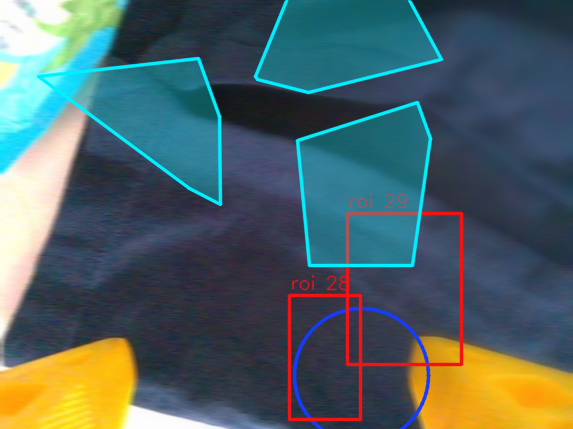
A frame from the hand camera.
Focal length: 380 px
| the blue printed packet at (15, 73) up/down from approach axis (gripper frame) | Up: 61 mm |
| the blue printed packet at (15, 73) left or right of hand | Left |
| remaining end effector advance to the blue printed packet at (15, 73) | 62 mm |
